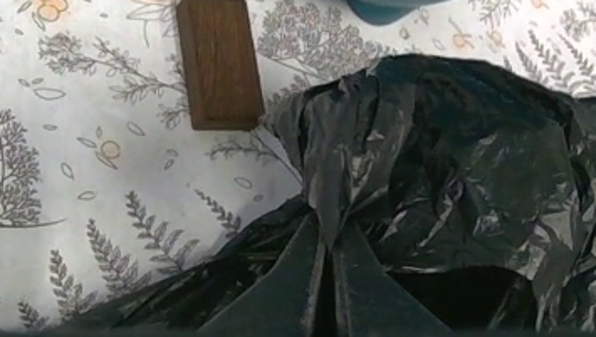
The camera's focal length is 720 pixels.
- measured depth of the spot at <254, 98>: 31.7 cm.
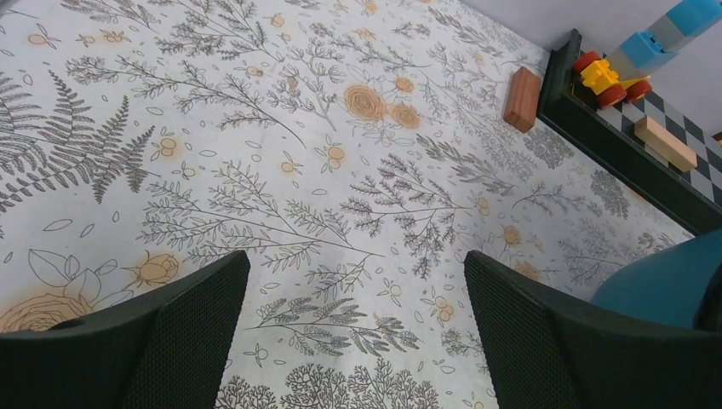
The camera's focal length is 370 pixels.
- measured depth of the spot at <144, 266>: 20.2 cm.
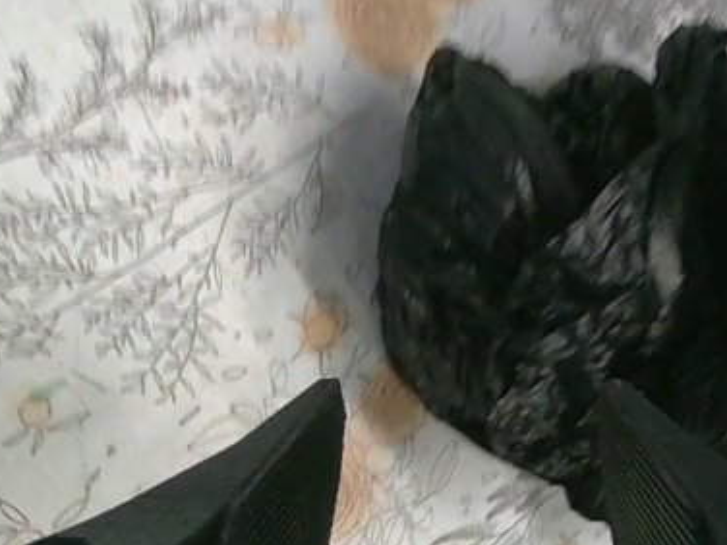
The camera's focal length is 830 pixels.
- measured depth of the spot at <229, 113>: 28.2 cm.
